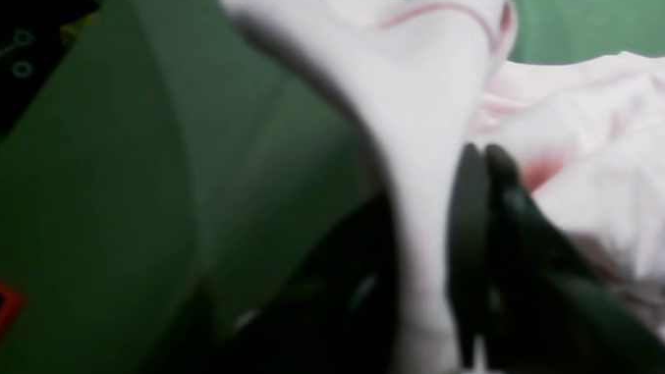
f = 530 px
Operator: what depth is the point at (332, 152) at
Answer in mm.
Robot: 281
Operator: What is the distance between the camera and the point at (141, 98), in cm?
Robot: 29.6
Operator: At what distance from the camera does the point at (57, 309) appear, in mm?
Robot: 269
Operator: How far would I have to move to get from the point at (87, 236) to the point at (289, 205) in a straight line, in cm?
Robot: 9.2
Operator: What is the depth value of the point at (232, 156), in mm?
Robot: 284
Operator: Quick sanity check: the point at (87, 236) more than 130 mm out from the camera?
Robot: Yes
